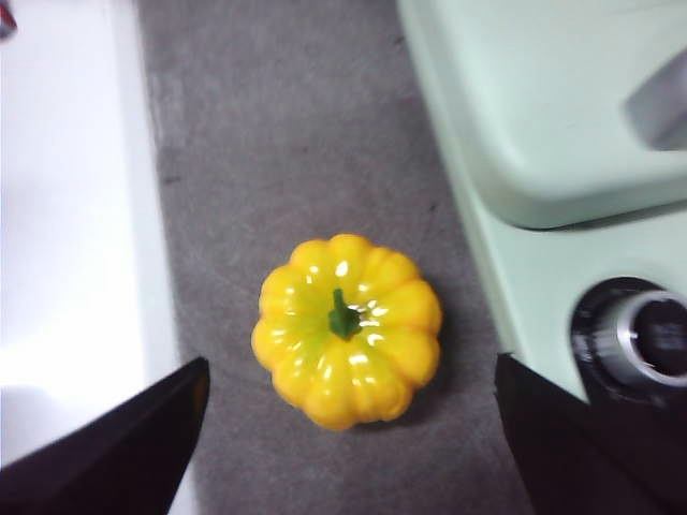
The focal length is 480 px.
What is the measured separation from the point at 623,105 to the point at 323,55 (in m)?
0.174

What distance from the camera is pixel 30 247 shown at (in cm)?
25.5

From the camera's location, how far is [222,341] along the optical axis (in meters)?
0.240

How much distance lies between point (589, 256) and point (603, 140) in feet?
0.154

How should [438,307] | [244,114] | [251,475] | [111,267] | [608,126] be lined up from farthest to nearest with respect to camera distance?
[244,114], [111,267], [251,475], [438,307], [608,126]

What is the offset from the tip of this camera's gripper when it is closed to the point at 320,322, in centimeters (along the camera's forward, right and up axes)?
(7.0, -1.4, 0.3)

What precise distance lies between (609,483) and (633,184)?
0.129 m

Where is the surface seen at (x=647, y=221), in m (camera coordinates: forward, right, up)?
(0.198, 0.120, 0.014)

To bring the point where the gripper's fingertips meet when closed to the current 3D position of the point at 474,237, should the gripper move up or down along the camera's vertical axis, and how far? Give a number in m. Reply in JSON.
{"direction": "up", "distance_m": 0.037}

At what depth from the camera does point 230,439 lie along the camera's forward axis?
227 mm

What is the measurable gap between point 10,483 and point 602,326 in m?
0.174

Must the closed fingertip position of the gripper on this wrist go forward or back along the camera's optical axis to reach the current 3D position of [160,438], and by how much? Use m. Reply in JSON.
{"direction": "back", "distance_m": 0.027}

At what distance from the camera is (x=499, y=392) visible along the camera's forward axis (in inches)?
4.69

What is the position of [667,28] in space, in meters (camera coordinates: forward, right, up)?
(0.183, 0.120, 0.087)

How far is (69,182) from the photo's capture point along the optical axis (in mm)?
265

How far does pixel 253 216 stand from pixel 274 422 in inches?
4.15

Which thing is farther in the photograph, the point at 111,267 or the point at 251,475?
the point at 111,267

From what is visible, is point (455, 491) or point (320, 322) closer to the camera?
point (320, 322)

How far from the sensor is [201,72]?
285mm

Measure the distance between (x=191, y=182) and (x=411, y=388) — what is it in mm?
162

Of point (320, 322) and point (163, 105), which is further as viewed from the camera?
point (163, 105)

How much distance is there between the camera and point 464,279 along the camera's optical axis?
249 millimetres

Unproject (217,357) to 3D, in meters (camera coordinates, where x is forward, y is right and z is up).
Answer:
(0.238, -0.066, -0.050)

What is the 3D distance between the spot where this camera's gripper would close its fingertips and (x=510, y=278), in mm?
94

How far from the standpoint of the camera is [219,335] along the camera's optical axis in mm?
241

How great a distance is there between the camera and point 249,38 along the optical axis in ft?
0.957

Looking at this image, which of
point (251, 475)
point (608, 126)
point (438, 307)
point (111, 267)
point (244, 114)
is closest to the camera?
point (608, 126)
